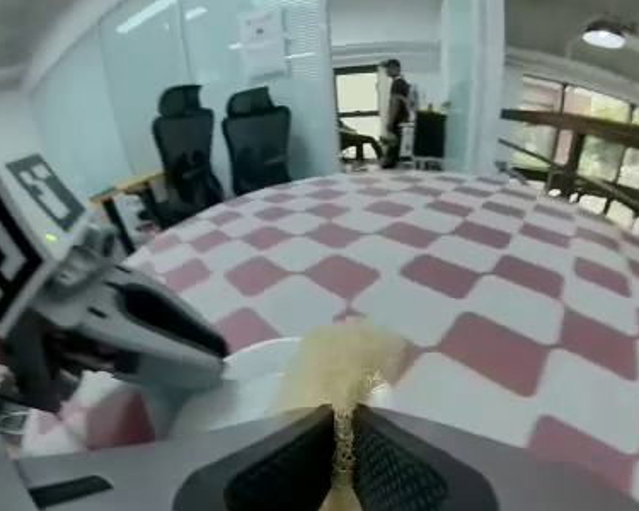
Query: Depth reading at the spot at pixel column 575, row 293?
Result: around 8.1 in
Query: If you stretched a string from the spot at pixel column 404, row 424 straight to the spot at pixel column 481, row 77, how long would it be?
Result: around 74.2 in
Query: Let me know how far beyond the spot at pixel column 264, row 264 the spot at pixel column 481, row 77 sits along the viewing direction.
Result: around 34.6 in
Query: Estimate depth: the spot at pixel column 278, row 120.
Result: around 60.2 in
